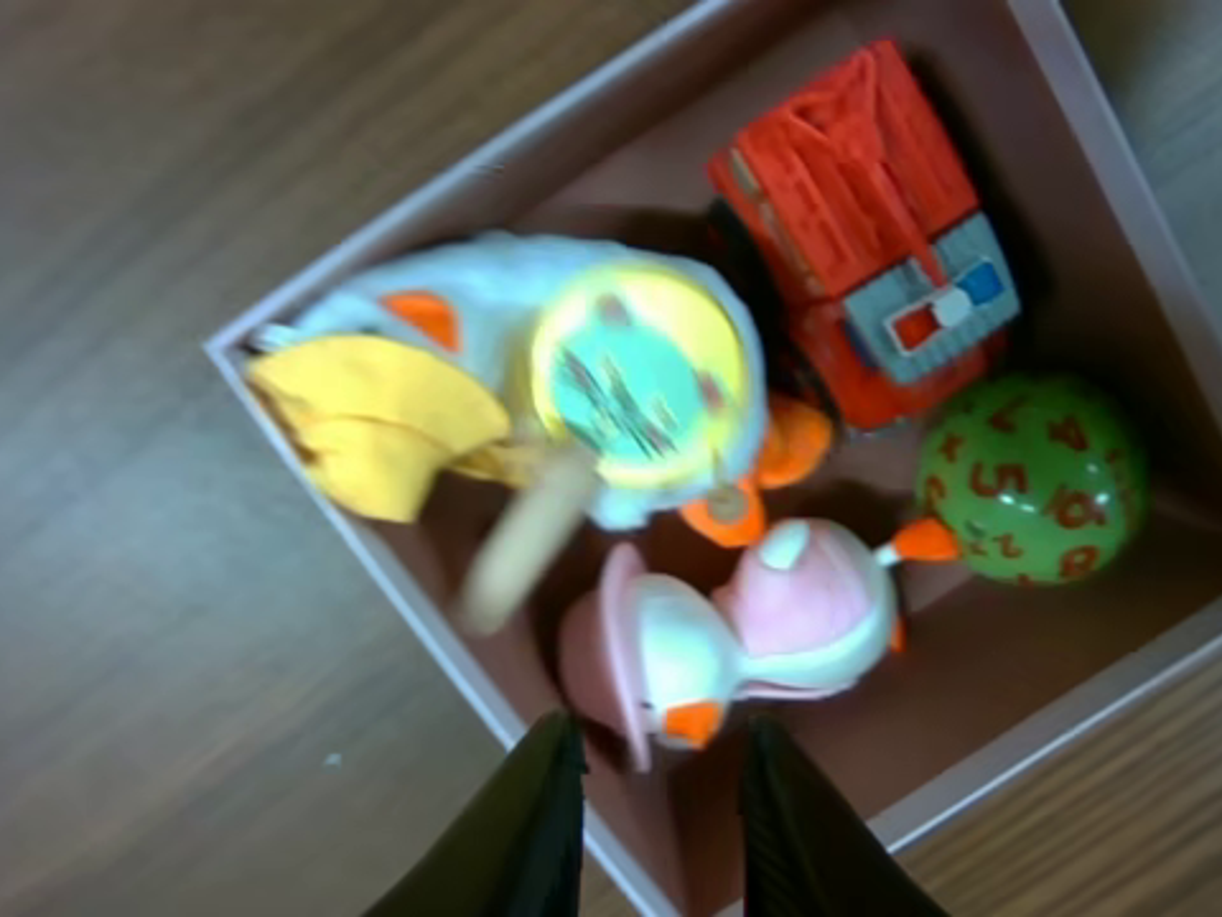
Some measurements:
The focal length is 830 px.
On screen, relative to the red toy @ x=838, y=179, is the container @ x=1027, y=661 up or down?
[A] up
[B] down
B
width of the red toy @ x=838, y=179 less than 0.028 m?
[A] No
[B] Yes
A
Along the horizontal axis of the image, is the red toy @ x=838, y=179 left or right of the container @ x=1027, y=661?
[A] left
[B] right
A
